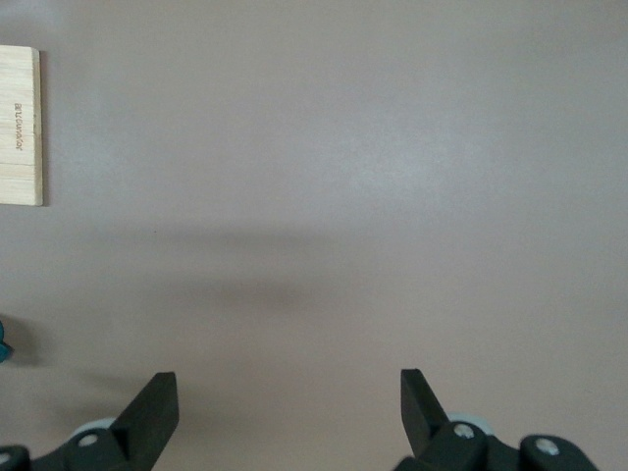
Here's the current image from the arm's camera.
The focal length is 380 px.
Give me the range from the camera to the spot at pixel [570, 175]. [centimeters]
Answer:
Close to 56.5cm.
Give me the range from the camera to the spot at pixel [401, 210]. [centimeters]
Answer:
Close to 58.3cm.
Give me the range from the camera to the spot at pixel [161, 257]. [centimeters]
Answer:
Close to 60.8cm.
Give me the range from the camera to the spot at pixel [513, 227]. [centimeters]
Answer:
Close to 57.8cm.
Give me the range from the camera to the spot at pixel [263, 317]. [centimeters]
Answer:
Close to 61.1cm.
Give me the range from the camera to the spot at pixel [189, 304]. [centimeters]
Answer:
Close to 61.4cm.
